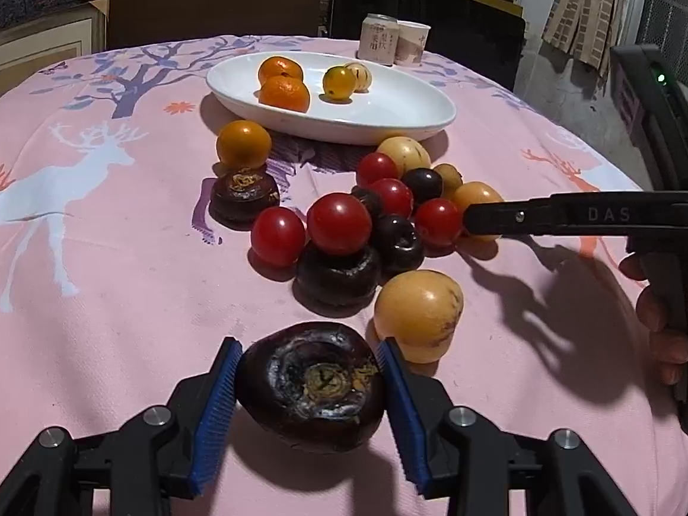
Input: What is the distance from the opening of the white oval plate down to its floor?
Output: 3.1 centimetres
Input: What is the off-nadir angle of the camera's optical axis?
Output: 48 deg
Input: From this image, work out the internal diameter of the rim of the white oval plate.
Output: 24.6 centimetres
